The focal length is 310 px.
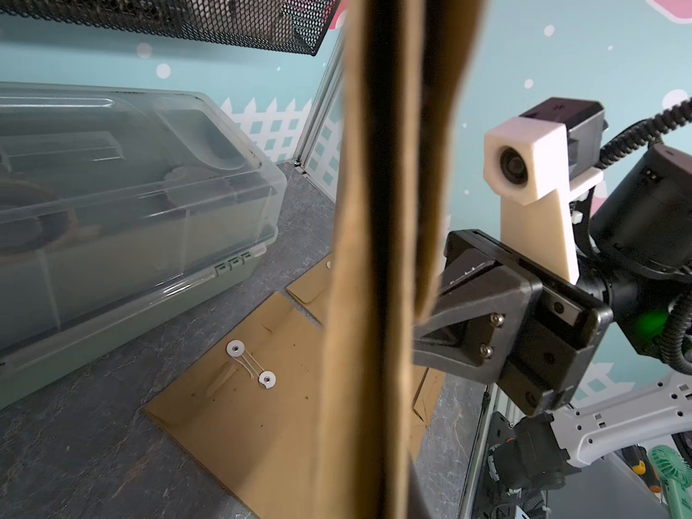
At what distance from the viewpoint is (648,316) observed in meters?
0.193

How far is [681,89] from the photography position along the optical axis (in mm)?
449

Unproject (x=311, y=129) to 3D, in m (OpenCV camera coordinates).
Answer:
(-0.090, -0.330, 0.850)

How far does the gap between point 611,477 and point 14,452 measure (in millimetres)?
997

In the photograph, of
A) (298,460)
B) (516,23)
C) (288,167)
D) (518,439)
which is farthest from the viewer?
(288,167)

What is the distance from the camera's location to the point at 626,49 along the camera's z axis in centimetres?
47.0

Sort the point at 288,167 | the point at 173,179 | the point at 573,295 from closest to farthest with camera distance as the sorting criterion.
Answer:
the point at 573,295 < the point at 173,179 < the point at 288,167

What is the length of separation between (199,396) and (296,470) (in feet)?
0.500

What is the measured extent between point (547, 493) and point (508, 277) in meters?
0.619

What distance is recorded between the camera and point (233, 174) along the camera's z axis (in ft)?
1.260

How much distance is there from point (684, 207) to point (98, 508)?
520 mm

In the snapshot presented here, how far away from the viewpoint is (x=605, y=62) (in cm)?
49.0

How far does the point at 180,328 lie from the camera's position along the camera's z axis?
46.7cm

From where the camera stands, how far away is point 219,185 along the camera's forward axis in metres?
0.369

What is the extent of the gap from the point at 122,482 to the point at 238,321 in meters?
0.215

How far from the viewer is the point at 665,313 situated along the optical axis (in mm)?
186

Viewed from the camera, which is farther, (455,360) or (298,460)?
(298,460)

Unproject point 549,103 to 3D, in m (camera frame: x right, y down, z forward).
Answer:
(0.101, -0.072, 0.143)

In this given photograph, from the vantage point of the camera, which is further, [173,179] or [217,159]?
[217,159]

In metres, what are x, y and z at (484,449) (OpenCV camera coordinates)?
(0.251, 0.320, 0.549)

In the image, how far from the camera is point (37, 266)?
0.255 m

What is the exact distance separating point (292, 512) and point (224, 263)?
0.296 metres

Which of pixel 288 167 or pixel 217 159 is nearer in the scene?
pixel 217 159
